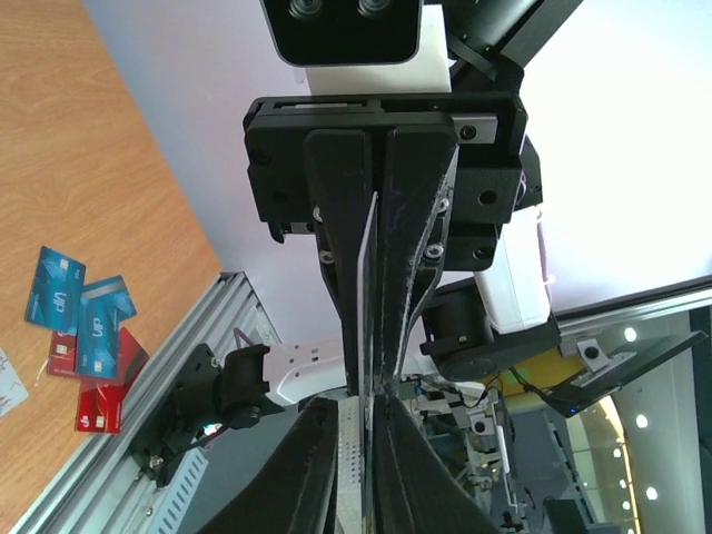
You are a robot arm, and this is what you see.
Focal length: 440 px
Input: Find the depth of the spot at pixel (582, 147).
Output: I'd say 66.8 cm.
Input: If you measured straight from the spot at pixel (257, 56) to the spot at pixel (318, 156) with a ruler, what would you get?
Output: It comes to 59.8 cm.
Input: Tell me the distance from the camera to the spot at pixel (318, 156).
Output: 14.0 cm, roughly.
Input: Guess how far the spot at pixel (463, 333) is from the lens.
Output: Depth: 44.6 cm.
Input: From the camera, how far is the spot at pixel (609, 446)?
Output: I'd estimate 349.1 cm.
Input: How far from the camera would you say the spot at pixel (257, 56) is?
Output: 65.2 cm, roughly.
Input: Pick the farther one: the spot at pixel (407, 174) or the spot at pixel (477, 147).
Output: The spot at pixel (477, 147) is further.
